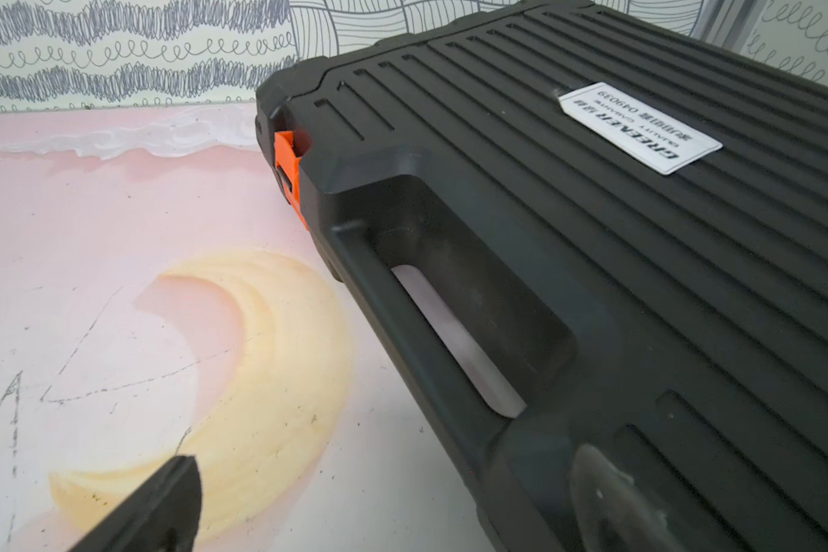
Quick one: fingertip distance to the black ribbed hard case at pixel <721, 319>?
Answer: Roughly 11.5 centimetres.
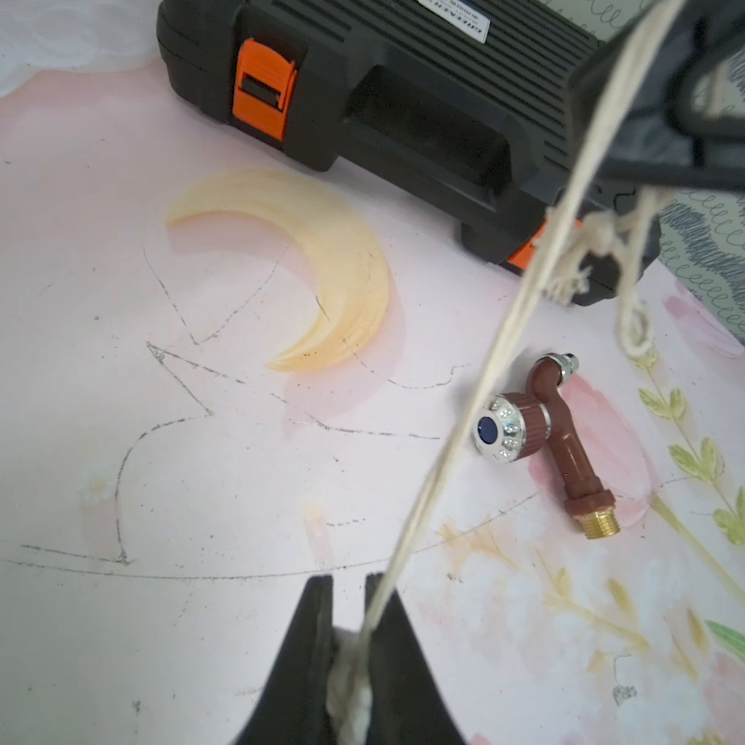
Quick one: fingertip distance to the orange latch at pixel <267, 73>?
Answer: Roughly 27.9 centimetres.
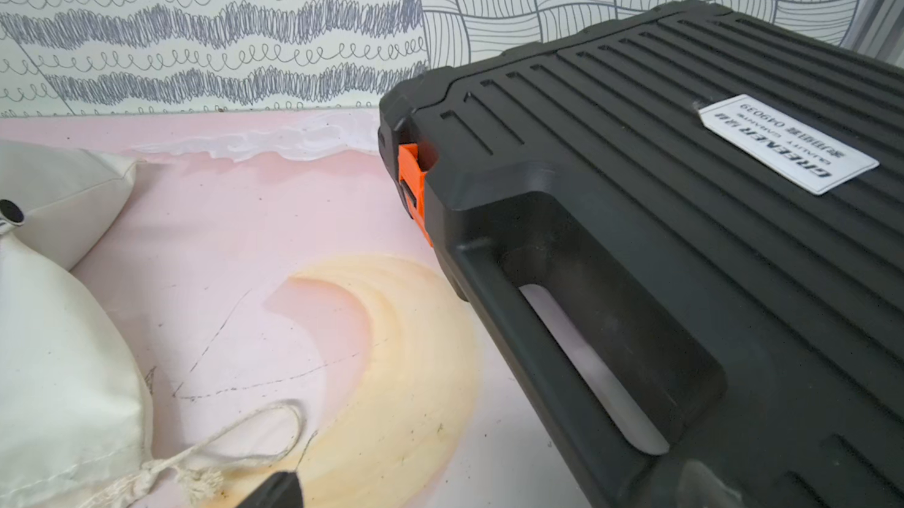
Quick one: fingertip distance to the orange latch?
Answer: Roughly 16.9 centimetres.
